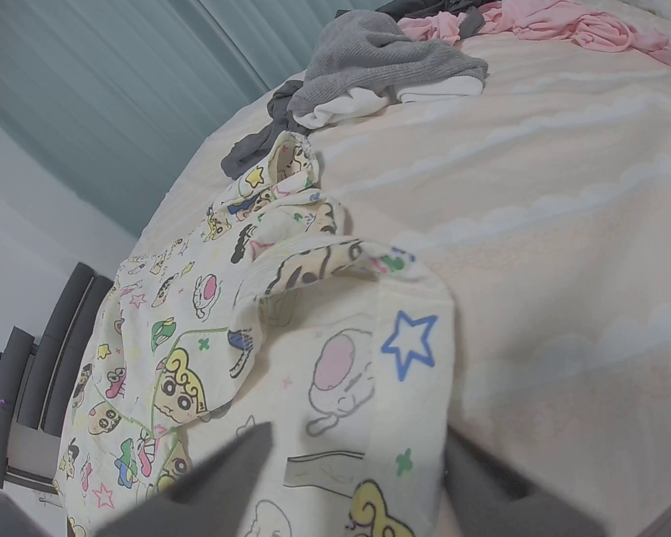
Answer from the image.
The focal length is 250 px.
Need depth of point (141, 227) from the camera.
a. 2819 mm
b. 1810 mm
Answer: b.
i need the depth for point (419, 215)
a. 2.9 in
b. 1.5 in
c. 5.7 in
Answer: c.
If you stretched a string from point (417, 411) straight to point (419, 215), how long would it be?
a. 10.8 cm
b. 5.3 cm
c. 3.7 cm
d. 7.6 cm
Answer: a.
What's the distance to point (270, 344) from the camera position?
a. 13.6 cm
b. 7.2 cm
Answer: a.
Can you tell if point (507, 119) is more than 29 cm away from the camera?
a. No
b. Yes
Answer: a.
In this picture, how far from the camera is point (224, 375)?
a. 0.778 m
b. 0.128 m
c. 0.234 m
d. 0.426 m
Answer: b.
